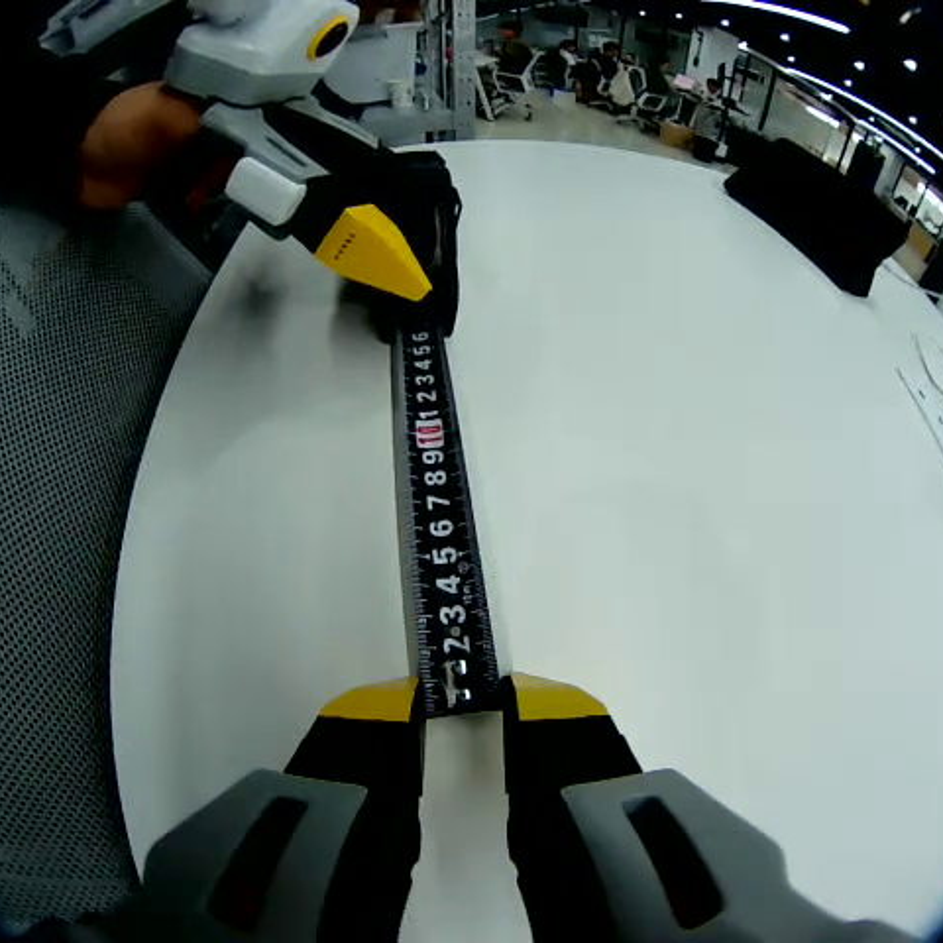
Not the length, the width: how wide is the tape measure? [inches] 0.9
